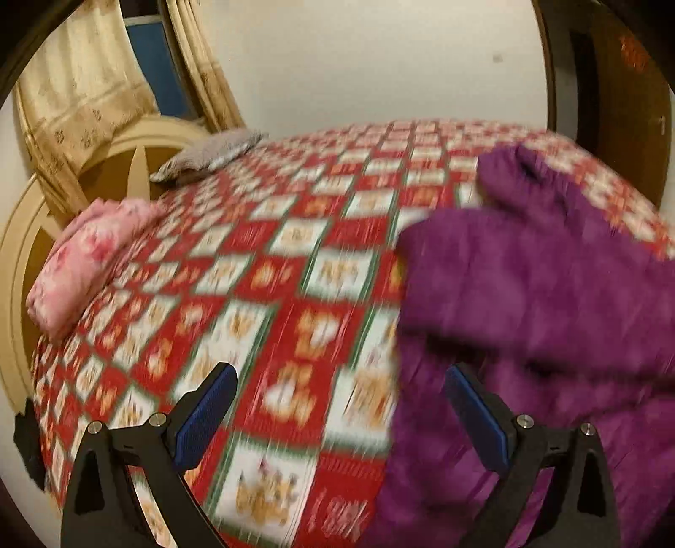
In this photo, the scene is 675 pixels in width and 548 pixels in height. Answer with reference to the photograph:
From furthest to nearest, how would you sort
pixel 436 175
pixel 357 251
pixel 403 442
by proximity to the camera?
pixel 436 175 → pixel 357 251 → pixel 403 442

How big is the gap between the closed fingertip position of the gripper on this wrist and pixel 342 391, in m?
0.094

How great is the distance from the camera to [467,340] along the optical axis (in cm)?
18.1

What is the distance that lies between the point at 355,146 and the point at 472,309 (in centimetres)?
72.5

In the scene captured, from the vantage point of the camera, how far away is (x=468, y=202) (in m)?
0.358

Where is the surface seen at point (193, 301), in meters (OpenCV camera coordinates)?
(-0.216, 0.017, 0.339)

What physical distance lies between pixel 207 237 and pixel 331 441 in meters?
0.458

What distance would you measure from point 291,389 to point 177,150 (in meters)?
1.530

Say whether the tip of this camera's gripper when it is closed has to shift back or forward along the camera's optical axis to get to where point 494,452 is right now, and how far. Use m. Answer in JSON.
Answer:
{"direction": "back", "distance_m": 0.072}

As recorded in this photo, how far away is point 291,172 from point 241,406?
0.634 metres

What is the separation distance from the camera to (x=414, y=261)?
25.5 centimetres

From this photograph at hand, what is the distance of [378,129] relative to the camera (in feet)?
2.998

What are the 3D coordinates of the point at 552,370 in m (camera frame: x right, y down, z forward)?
(0.164, 0.062, 0.143)

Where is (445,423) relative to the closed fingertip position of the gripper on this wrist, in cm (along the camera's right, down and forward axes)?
(7.2, 5.5, 1.8)

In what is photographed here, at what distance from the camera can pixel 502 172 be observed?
0.352 m

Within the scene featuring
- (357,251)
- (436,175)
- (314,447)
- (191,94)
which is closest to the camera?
(314,447)

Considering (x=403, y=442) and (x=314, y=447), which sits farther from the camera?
(x=314, y=447)

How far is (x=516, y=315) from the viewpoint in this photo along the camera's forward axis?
0.187 metres

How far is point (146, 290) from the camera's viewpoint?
406mm

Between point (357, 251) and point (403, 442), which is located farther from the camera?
point (357, 251)

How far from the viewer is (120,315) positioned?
367 mm

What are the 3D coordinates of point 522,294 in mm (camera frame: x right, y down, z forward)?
(171, 4, 200)

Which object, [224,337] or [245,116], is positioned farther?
[245,116]

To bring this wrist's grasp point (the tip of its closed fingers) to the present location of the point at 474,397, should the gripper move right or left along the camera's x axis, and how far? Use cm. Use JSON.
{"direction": "right", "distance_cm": 4.9}

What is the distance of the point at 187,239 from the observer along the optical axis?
511 millimetres

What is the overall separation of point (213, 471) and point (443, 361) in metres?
0.215

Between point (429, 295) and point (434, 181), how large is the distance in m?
0.329
